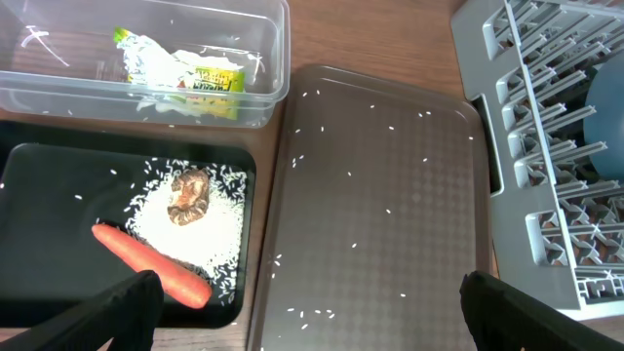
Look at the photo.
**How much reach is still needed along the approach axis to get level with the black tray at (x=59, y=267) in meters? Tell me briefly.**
Close to 0.171 m.

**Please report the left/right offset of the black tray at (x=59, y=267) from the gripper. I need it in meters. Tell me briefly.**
0.256 m to the left, more or less.

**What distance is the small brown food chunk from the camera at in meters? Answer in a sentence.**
It's about 0.334 m away.

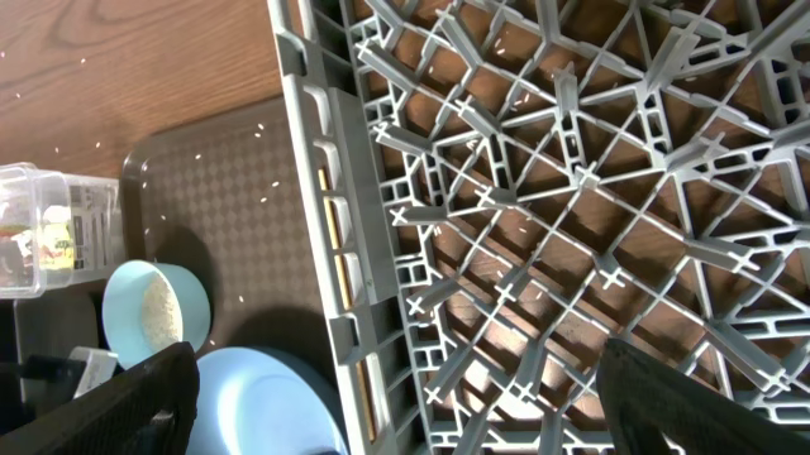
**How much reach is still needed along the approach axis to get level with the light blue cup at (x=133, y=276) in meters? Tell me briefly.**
Close to 0.290 m.

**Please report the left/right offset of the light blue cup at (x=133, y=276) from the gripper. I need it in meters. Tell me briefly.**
0.280 m to the left, more or less.

